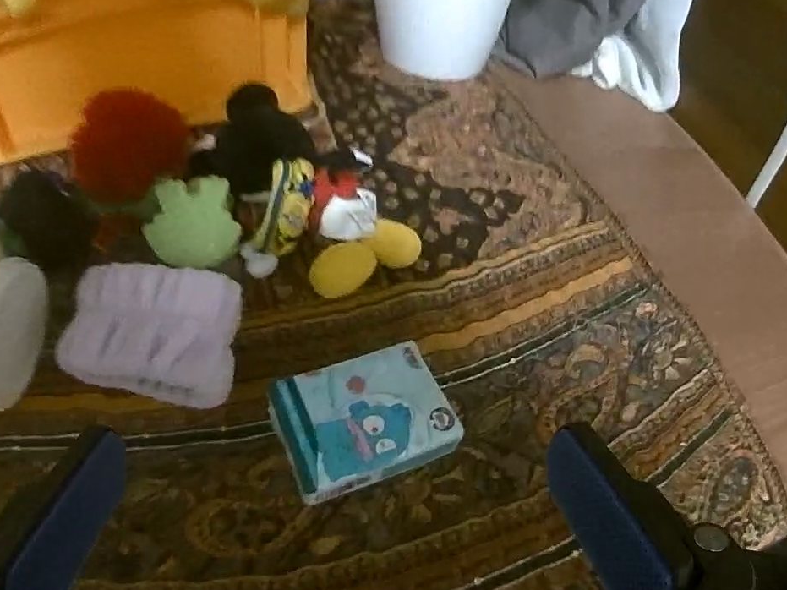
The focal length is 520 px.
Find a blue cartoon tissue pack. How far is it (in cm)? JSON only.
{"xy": [363, 420], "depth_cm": 21.2}
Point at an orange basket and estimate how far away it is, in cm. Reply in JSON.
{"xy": [185, 8], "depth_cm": 31.7}
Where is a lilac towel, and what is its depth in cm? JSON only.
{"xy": [148, 329], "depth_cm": 22.2}
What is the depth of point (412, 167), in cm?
37.0
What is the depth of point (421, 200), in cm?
34.5
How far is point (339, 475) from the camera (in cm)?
19.8
